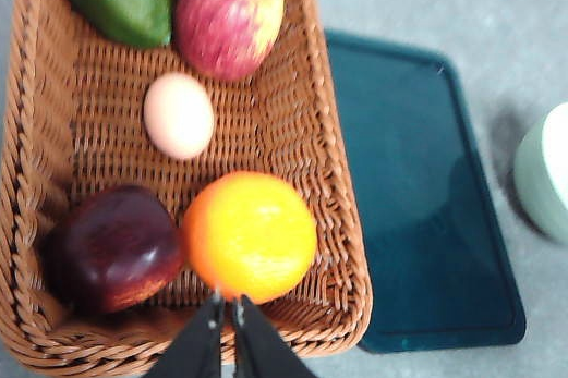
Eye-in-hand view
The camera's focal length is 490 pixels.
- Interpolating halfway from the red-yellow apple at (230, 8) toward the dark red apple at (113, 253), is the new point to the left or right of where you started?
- left
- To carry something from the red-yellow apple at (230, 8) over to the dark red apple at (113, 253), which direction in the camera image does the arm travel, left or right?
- left
